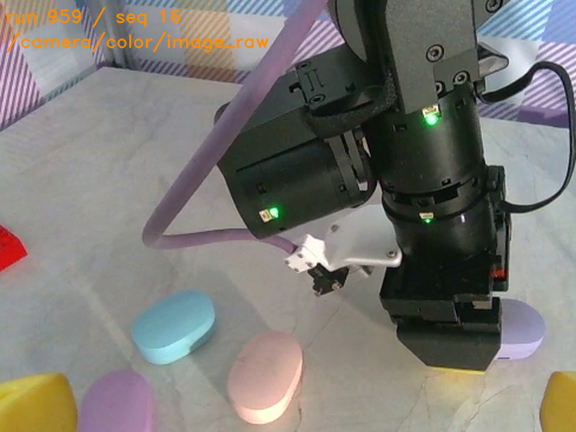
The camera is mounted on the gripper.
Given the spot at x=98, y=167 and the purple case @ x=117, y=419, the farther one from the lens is the spot at x=98, y=167.
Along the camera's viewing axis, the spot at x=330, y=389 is 306mm out.
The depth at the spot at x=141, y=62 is 809mm.
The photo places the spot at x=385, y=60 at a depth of 174mm.
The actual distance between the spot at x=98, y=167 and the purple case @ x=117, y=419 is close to 323mm.
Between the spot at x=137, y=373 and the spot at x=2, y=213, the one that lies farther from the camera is the spot at x=2, y=213.
